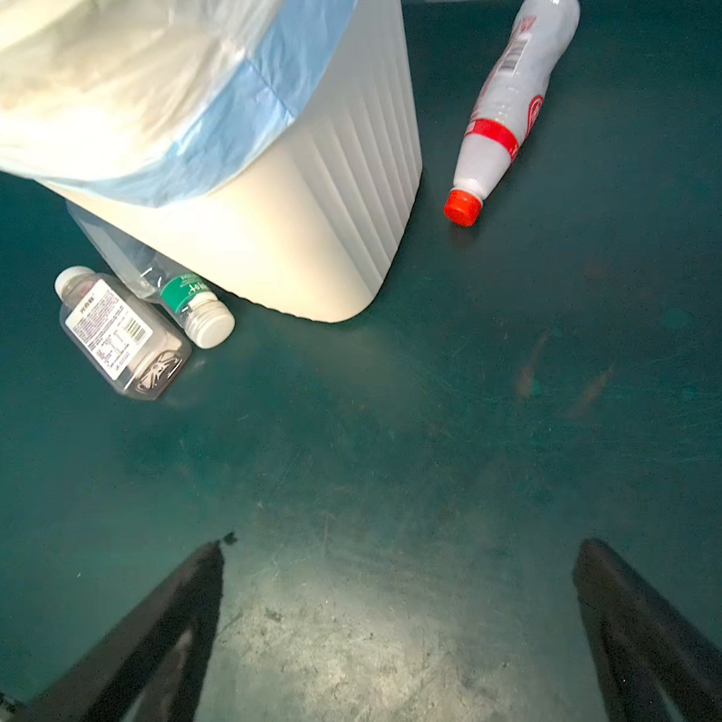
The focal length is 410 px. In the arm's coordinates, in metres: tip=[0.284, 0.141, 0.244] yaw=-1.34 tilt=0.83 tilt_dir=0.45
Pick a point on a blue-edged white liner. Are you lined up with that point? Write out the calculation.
Blue-edged white liner: pixel (30, 94)
Spot straight below the gripper: (456, 510)
Gap right in the image ≈ -0.092 m
Gap up in the image ≈ 0.111 m
Image right, in the arm's axes = (cos(yaw), sin(yaw)) = (cos(-1.34), sin(-1.34)) = (0.229, -0.973)
Image up, in the arm's axes = (-sin(yaw), cos(yaw)) = (0.973, 0.229)
Move = gap right * image right + gap up * image up = -0.092 * (0.229, -0.973) + 0.111 * (0.973, 0.229) = (0.087, 0.115) m
Target = tip + move = (0.284, 0.141) + (0.087, 0.115) = (0.371, 0.256) m
Length of the move = sqrt(0.087^2 + 0.115^2) = 0.144 m
Lined up (within 0.02 m)? 0.144 >= 0.02, so no
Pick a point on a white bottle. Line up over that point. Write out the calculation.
White bottle: pixel (506, 106)
Spot straight below the gripper: (456, 510)
Gap right in the image ≈ 0.061 m
Gap up in the image ≈ 0.298 m
Image right, in the arm's axes = (cos(yaw), sin(yaw)) = (cos(-1.34), sin(-1.34)) = (0.229, -0.973)
Image up, in the arm's axes = (-sin(yaw), cos(yaw)) = (0.973, 0.229)
Move = gap right * image right + gap up * image up = 0.061 * (0.229, -0.973) + 0.298 * (0.973, 0.229) = (0.304, 0.009) m
Target = tip + move = (0.284, 0.141) + (0.304, 0.009) = (0.588, 0.150) m
Length of the move = sqrt(0.304^2 + 0.009^2) = 0.304 m
Lined up before the move (within 0.02 m)? 0.304 >= 0.02, so no
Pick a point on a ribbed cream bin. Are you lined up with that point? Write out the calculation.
Ribbed cream bin: pixel (312, 218)
Spot straight below the gripper: (456, 510)
Gap right in the image ≈ -0.061 m
Gap up in the image ≈ 0.147 m
Image right, in the arm's axes = (cos(yaw), sin(yaw)) = (cos(-1.34), sin(-1.34)) = (0.229, -0.973)
Image up, in the arm's axes = (-sin(yaw), cos(yaw)) = (0.973, 0.229)
Move = gap right * image right + gap up * image up = -0.061 * (0.229, -0.973) + 0.147 * (0.973, 0.229) = (0.129, 0.093) m
Target = tip + move = (0.284, 0.141) + (0.129, 0.093) = (0.413, 0.234) m
Length of the move = sqrt(0.129^2 + 0.093^2) = 0.159 m
Lined up (within 0.02 m)? 0.159 >= 0.02, so no
